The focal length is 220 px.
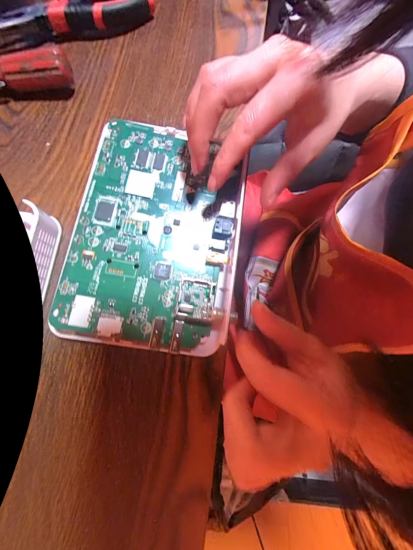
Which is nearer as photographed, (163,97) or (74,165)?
(74,165)

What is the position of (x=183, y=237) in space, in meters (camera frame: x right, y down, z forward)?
(-0.017, -0.028, 0.168)

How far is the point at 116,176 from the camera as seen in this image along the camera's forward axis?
0.170m

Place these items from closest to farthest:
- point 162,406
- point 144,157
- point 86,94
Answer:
point 162,406 → point 144,157 → point 86,94

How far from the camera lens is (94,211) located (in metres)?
0.162

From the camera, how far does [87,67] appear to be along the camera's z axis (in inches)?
8.06

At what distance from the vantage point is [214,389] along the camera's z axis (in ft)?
0.515

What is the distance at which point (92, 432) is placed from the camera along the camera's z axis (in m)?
0.143

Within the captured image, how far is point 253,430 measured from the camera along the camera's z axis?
0.343ft

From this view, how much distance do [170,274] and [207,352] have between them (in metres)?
0.060

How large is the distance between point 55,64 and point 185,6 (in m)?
0.152

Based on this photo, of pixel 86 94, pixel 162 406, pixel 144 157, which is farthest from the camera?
pixel 86 94

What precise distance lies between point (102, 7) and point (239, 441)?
1.113 feet

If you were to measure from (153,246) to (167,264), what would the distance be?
1.7 cm

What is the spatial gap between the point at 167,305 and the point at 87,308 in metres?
0.052

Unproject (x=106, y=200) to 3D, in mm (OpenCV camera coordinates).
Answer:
(-73, -55, 165)

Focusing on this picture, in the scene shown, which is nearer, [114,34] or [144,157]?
[144,157]

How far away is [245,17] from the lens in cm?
23.7

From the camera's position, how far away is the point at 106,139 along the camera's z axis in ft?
0.572

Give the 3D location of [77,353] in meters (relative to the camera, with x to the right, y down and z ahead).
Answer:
(-0.088, 0.054, 0.155)

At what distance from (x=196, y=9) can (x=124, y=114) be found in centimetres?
14.6

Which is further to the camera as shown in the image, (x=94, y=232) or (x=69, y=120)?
(x=69, y=120)

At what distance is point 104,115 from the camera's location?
7.74 inches
